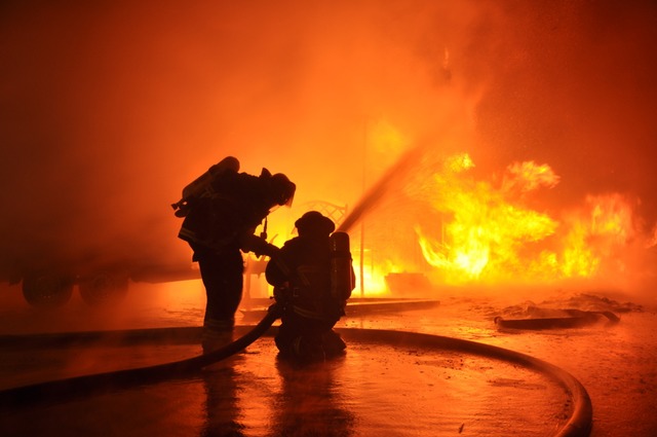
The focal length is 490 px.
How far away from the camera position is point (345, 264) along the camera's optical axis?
4.64 meters

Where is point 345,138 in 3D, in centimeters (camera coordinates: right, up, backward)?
(67, 315, -1936)

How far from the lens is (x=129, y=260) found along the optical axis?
39.2 feet

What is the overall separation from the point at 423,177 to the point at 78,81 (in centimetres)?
1427

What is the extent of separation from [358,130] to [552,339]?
13.2 metres

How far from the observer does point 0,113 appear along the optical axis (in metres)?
11.9

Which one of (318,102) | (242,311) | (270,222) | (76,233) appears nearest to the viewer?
(242,311)

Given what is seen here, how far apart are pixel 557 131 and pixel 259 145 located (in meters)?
13.6

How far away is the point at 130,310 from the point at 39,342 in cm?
593

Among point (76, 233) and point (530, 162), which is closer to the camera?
point (76, 233)

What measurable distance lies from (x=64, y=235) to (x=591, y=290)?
59.4ft

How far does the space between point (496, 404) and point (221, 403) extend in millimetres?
1868

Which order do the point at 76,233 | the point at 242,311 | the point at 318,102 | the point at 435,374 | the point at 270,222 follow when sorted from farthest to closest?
the point at 270,222 → the point at 318,102 → the point at 76,233 → the point at 242,311 → the point at 435,374

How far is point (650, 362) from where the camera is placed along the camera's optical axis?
16.5 ft

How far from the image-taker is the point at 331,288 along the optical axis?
15.6ft

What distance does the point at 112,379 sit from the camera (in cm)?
378

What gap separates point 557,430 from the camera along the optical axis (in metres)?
2.72

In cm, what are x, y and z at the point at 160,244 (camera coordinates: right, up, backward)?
(-431, -66, -1264)

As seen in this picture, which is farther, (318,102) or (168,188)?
(318,102)

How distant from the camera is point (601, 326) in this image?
8.32 metres

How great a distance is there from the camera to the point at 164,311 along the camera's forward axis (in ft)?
37.3

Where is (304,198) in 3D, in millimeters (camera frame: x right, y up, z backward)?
(-1090, 881, -22250)

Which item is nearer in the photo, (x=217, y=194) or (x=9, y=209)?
(x=217, y=194)
